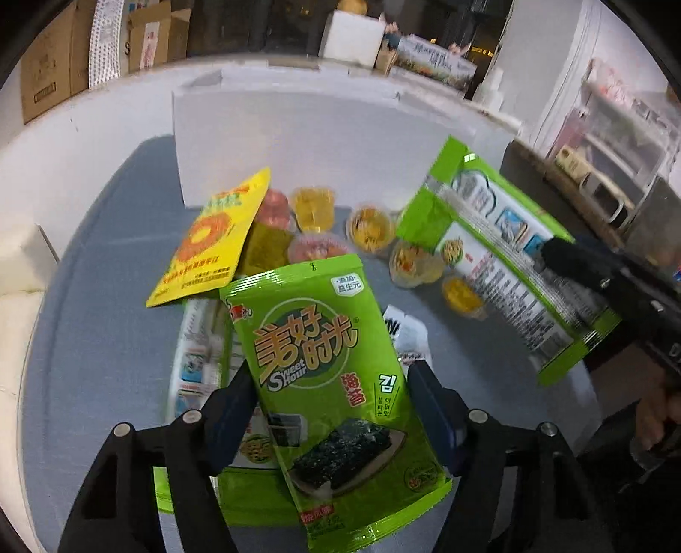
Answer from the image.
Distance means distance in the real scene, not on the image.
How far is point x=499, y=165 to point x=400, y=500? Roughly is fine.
78 centimetres

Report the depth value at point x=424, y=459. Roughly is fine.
9 centimetres

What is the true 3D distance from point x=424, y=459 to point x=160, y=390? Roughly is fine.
15 centimetres

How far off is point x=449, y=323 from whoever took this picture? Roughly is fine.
21 centimetres

